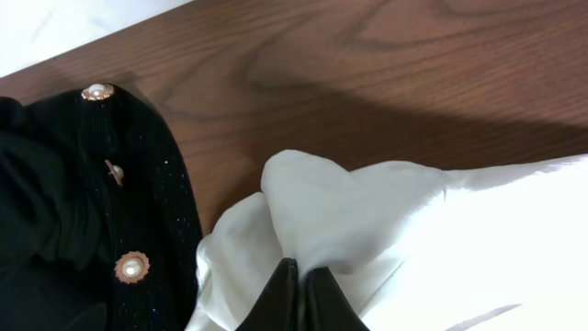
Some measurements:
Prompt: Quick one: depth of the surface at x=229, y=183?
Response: approximately 27.5 cm

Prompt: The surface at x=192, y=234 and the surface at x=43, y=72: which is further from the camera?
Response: the surface at x=43, y=72

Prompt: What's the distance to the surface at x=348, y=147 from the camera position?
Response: approximately 27.0 cm

